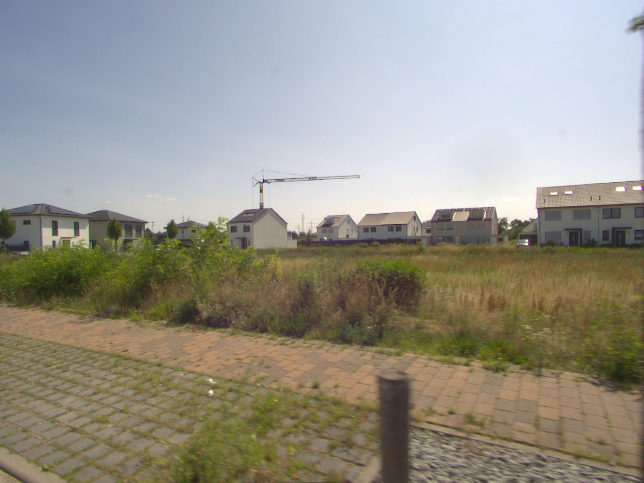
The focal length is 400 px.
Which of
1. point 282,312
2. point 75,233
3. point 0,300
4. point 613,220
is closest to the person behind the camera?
point 282,312

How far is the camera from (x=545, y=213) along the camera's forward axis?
191ft

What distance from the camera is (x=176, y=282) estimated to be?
865 centimetres

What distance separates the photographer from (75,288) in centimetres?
1012

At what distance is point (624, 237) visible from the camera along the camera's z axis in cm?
5377

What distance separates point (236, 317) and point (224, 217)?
3461mm

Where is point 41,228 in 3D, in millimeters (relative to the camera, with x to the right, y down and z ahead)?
(-42269, -1873, 58309)

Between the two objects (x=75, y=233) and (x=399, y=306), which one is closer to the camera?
(x=399, y=306)

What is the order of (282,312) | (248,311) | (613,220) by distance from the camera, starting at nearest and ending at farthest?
(282,312) < (248,311) < (613,220)

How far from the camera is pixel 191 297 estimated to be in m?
7.56

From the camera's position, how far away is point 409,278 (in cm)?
680

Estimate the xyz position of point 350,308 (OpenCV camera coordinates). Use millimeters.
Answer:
(423, 983, 5973)

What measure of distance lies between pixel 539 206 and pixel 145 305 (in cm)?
6145

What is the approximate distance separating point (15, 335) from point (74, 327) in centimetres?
85

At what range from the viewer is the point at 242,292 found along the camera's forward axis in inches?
297

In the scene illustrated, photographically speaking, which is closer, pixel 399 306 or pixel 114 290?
pixel 399 306

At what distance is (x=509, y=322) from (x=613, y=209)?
61.1m

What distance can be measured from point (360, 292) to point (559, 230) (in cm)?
6109

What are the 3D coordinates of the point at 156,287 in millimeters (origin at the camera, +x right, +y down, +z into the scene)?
(-3466, 932, 8177)

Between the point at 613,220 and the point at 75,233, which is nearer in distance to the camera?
the point at 613,220

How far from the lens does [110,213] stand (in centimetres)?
7608

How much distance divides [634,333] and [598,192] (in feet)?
214

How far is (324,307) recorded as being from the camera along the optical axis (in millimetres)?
6507
